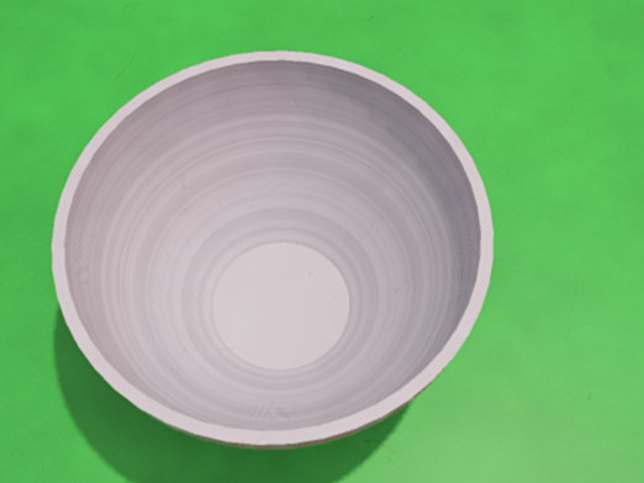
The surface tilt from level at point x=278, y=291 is 0 deg.
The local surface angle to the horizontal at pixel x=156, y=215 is 53 deg.
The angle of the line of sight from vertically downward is 27 deg.
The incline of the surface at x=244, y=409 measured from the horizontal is 52 deg.
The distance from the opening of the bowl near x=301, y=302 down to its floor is 60 mm.
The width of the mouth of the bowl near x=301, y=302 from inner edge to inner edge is 121 mm.
